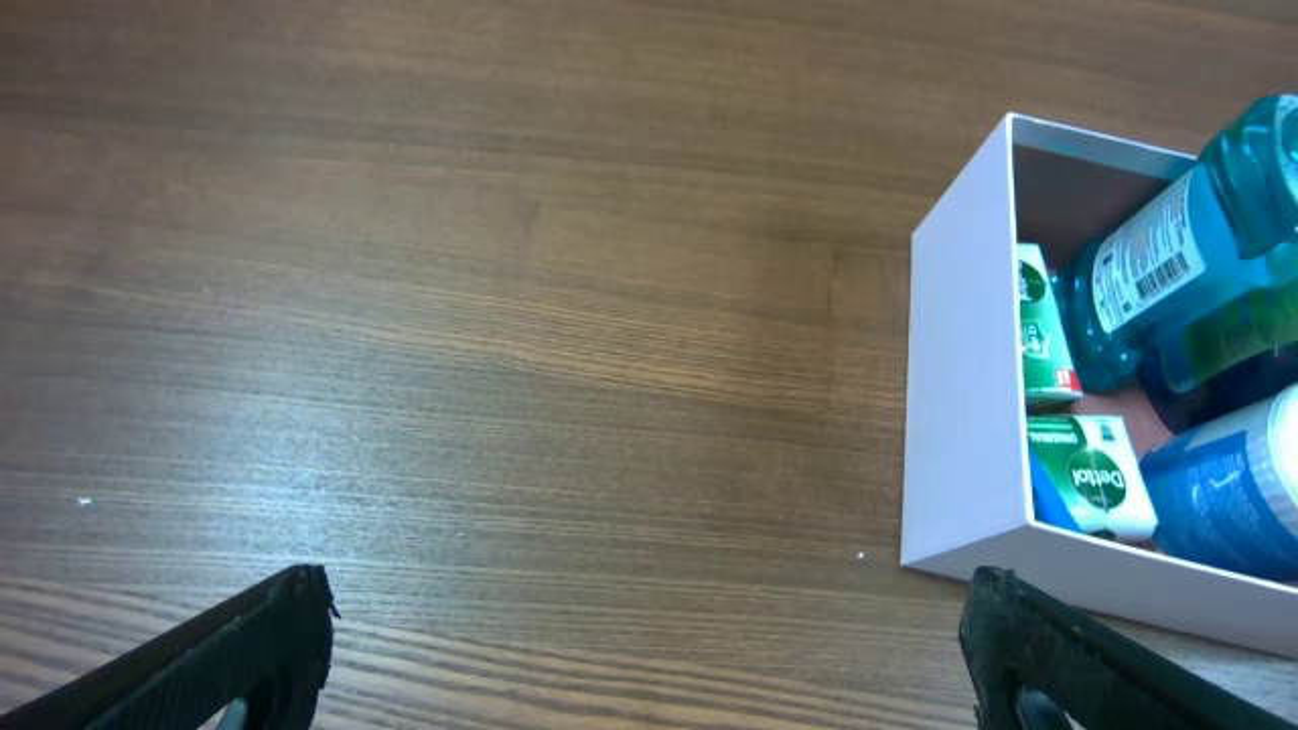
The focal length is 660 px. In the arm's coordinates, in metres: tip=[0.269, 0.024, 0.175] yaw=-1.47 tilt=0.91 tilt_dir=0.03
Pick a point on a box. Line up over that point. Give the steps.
Box: at (1051, 183)
Where the gripper would land: (603, 654)
Offset right in the picture ≈ 0.207 m
Offset up in the picture ≈ 0.210 m
Picture right, in the arm's axes = (cos(yaw), sin(yaw)) = (cos(-1.47), sin(-1.47)) = (0.101, -0.995)
Picture up, in the arm's axes = (-sin(yaw), cos(yaw)) = (0.995, 0.101)
Move = offset right × picture right + offset up × picture up = 0.207 × (0.101, -0.995) + 0.210 × (0.995, 0.101) = (0.230, -0.185) m
Goal = tip + move = (0.269, 0.024) + (0.230, -0.185) = (0.499, -0.161) m
Length of the move = √(0.230² + (-0.185)²) = 0.295 m
Already lined up (within 0.02 m)? 0.295 ≥ 0.02, so no
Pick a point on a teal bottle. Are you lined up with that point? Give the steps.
Teal bottle: at (1197, 260)
Where the gripper would land: (603, 654)
Offset right in the picture ≈ 0.231 m
Offset up in the picture ≈ 0.145 m
Picture right, in the arm's axes = (cos(yaw), sin(yaw)) = (cos(-1.47), sin(-1.47)) = (0.101, -0.995)
Picture up, in the arm's axes = (-sin(yaw), cos(yaw)) = (0.995, 0.101)
Move = offset right × picture right + offset up × picture up = 0.231 × (0.101, -0.995) + 0.145 × (0.995, 0.101) = (0.168, -0.215) m
Goal = tip + move = (0.269, 0.024) + (0.168, -0.215) = (0.437, -0.191) m
Length of the move = √(0.168² + (-0.215)²) = 0.273 m
Lined up (within 0.02 m)? 0.273 ≥ 0.02, so no
